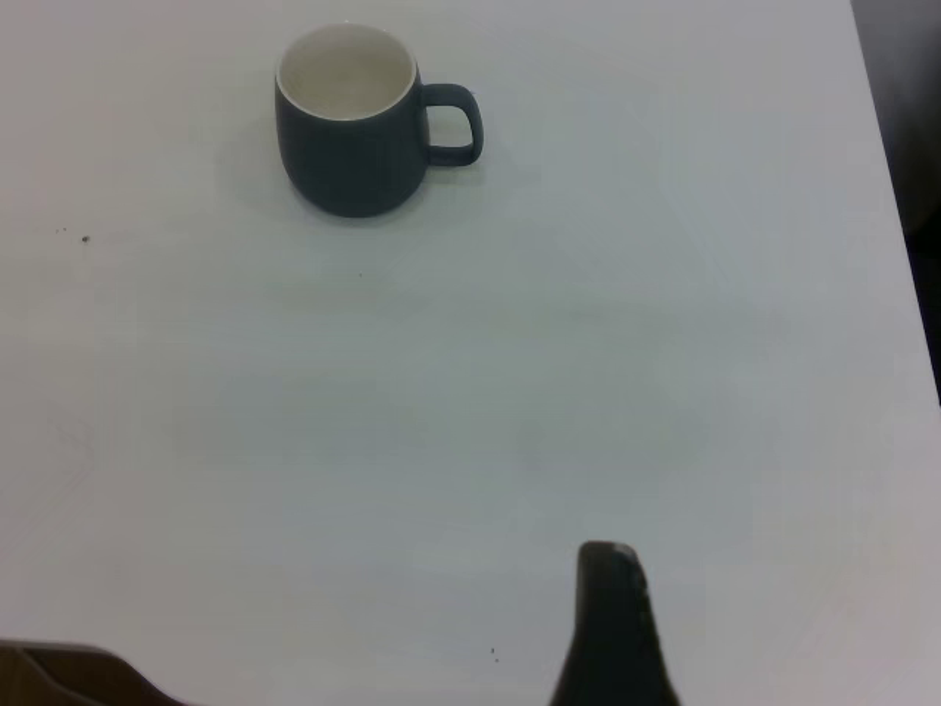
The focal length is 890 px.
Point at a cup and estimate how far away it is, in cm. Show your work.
Pixel: (350, 102)
Edge pixels: (318, 29), (413, 192)
Apparent size = √((413 - 318)² + (192 - 29)²) = 189 px
Physical size ≈ 10.7 cm
Depth = focal length · physical size / apparent size = 890 · 10.7 / 189 = 50.4 cm
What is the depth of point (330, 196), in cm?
54.5
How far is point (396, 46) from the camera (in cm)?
51.0
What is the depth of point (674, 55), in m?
0.63
